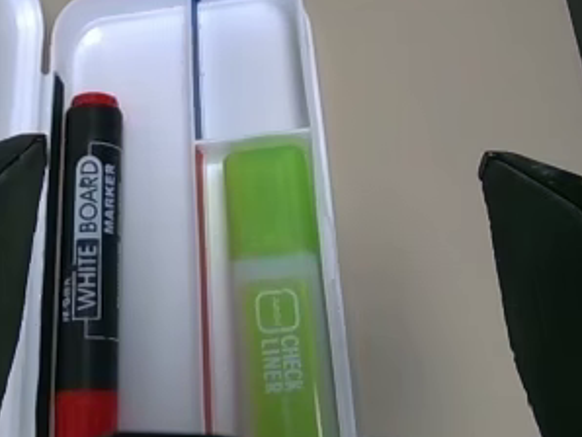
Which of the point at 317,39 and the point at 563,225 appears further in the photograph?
the point at 317,39

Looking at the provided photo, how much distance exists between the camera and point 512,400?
0.217 meters

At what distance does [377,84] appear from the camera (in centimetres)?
25.3

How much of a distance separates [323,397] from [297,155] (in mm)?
71

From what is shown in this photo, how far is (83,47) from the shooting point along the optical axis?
0.264 m

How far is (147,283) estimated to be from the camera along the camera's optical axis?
0.232 metres

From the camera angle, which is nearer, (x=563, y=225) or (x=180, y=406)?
(x=563, y=225)

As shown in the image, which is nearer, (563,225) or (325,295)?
(563,225)

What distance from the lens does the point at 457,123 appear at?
24.6 cm

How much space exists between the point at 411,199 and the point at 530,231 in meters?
0.131

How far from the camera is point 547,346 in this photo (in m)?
0.103

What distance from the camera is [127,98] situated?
0.836 feet

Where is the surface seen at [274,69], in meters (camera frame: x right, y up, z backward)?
(-0.006, 0.050, -0.255)

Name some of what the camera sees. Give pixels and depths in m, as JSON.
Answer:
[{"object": "light-green bar", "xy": [274, 303], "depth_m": 0.216}, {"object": "red marker", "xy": [79, 291], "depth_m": 0.216}]

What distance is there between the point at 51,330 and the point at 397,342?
9.9 cm

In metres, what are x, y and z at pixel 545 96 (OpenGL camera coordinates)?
(0.079, 0.038, -0.246)

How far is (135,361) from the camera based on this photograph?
0.224m

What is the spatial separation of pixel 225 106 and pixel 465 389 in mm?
112
